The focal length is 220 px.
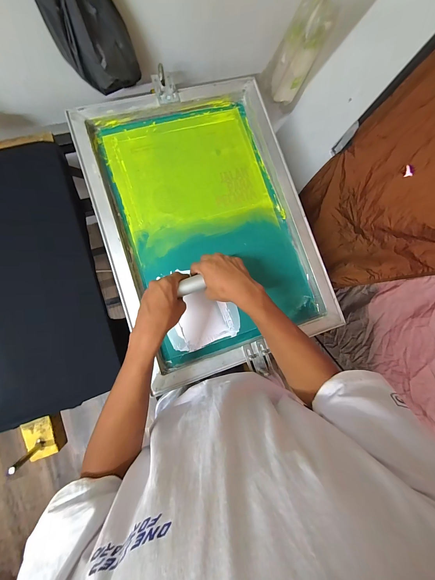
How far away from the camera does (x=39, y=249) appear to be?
0.506 metres

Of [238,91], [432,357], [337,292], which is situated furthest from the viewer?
[337,292]

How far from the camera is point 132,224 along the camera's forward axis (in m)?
0.515

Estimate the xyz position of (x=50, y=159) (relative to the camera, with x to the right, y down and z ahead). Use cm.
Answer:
(-39.7, -31.1, 52.8)

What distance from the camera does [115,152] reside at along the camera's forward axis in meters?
0.533

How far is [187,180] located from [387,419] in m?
0.576

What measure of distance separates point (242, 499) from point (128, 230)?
506 mm

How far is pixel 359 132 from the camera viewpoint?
1.948 ft

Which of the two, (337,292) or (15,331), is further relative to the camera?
(337,292)

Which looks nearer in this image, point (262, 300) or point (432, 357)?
point (262, 300)

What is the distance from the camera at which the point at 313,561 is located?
0.146 metres

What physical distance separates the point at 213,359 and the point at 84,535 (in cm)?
30.3

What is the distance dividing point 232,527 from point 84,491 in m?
0.200

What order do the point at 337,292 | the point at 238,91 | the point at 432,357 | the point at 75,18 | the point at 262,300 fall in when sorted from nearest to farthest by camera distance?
1. the point at 262,300
2. the point at 75,18
3. the point at 432,357
4. the point at 238,91
5. the point at 337,292

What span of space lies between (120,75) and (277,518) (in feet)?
2.506

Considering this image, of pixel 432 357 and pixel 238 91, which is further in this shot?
pixel 238 91

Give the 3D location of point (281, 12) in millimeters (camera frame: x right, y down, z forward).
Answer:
(167, -726, 582)

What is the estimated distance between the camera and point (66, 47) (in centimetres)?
44.7

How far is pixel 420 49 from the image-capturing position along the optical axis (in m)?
0.431

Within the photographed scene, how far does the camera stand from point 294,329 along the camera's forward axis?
34.9 centimetres

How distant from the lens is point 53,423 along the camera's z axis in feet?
1.571

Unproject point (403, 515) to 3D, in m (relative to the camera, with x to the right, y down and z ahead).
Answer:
(0.142, 0.173, 0.170)

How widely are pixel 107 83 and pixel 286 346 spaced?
2.151ft
